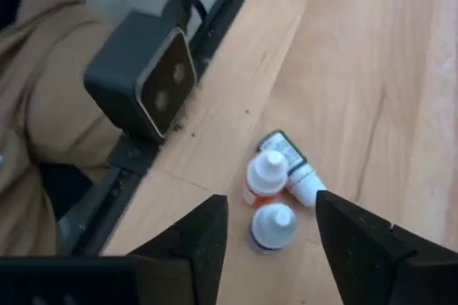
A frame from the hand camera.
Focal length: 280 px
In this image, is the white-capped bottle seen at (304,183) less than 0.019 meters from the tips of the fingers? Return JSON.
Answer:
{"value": false}
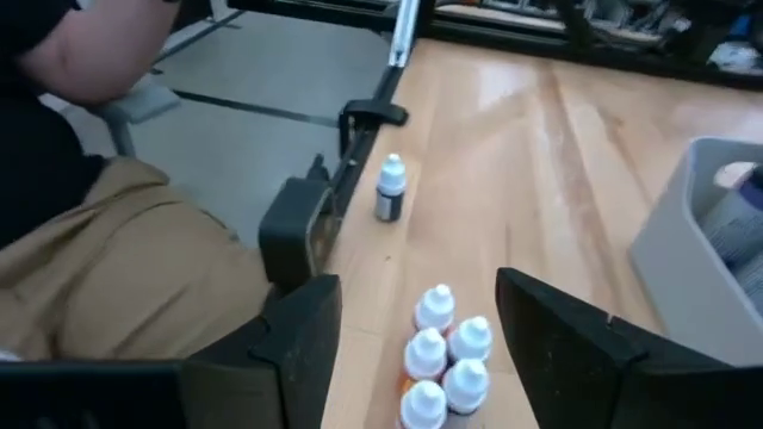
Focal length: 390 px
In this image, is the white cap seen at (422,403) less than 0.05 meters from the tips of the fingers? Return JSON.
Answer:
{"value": false}
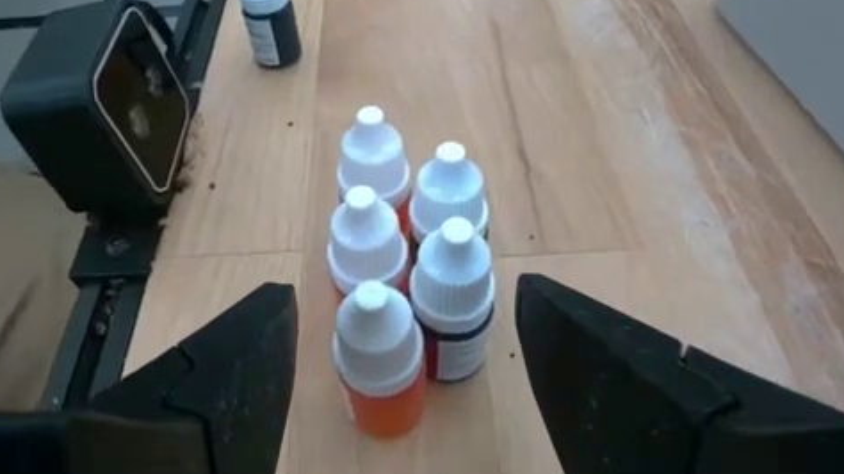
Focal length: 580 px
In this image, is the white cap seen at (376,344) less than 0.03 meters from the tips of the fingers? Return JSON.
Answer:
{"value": true}
